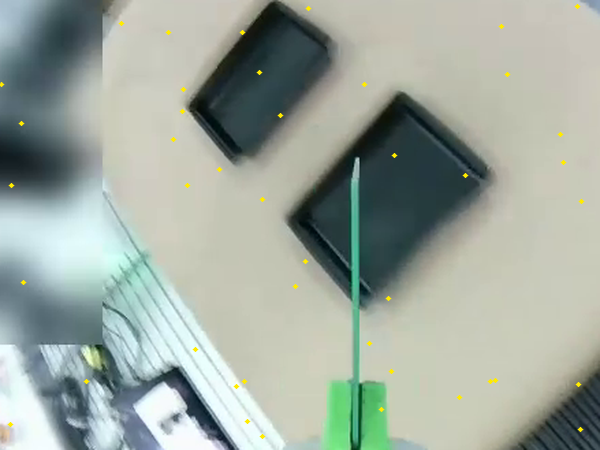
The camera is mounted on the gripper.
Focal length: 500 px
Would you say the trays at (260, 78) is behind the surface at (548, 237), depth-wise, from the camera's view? Yes
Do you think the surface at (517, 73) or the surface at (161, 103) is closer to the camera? The surface at (517, 73)
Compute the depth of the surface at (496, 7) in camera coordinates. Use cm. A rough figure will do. About 48 centimeters
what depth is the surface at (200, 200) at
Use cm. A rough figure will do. About 65 centimeters
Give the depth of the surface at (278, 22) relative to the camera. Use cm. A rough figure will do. About 63 centimeters
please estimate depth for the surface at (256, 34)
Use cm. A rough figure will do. About 63 centimeters
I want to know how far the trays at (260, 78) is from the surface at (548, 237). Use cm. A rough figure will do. About 41 centimeters
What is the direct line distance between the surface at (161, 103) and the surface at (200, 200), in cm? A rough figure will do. About 19 centimeters
